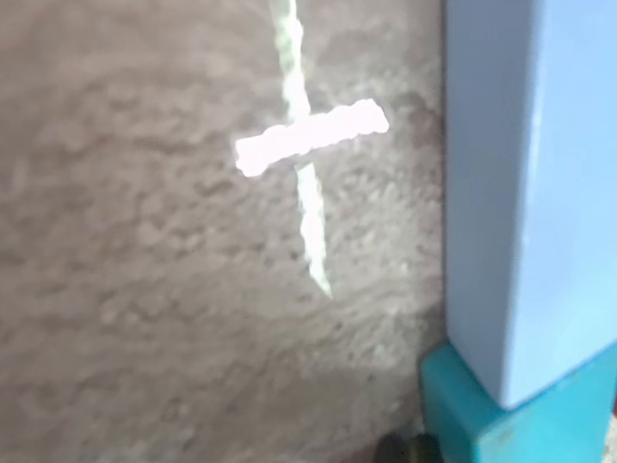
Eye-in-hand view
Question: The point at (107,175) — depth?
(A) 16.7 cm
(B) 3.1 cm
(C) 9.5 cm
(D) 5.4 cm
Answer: D

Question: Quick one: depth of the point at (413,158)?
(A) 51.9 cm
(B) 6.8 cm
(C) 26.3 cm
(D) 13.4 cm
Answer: B

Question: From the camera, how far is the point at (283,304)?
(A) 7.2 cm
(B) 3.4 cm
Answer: A

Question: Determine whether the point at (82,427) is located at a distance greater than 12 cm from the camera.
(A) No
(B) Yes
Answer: A

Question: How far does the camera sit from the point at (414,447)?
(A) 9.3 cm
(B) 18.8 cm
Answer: A

